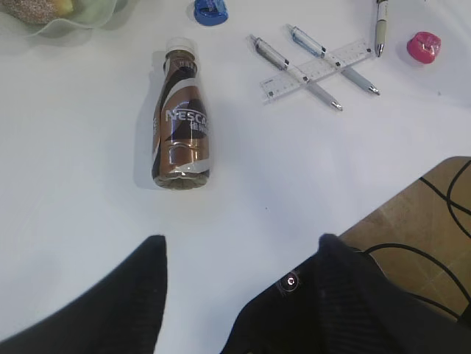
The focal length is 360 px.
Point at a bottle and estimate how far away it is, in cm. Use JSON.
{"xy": [180, 167], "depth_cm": 34.4}
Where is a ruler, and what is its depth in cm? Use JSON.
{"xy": [278, 86], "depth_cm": 43.8}
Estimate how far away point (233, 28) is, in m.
0.463
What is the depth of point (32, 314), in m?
0.340
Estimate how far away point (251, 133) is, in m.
0.426
